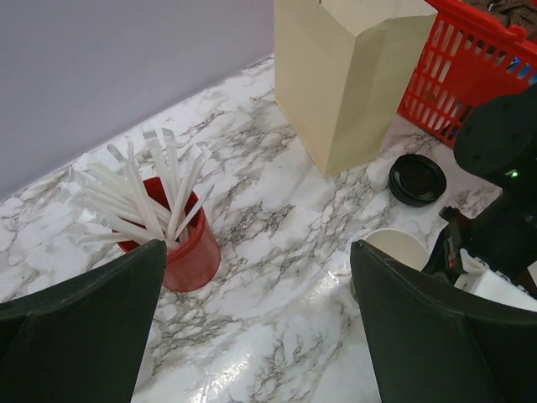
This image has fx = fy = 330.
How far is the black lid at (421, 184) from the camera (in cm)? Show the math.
Physical size ~ 9.1 cm
Opposite edges: (393, 165), (439, 197)
Size in pixels = sqrt((439 - 393)**2 + (197 - 165)**2) = 56 px
Distance = focal length * physical size / size in pixels = 330 * 9.1 / 56 = 53.6 cm
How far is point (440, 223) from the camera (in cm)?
54.1
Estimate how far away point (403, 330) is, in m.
0.090
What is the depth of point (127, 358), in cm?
11.0
